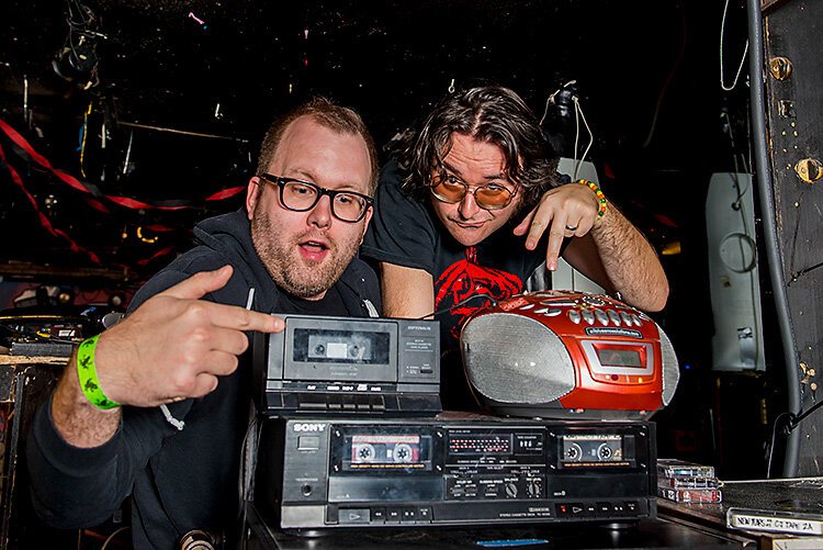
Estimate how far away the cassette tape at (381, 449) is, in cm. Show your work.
Opposite edges: (342, 460), (431, 460)
Real size ≈ 10.2 cm
Size in pixels = 431 − 342 = 89 px
Focal length ≈ 670 px
Distance = focal length × real size ÷ size in pixels = 670 × 10.2 ÷ 89 = 76.8 cm
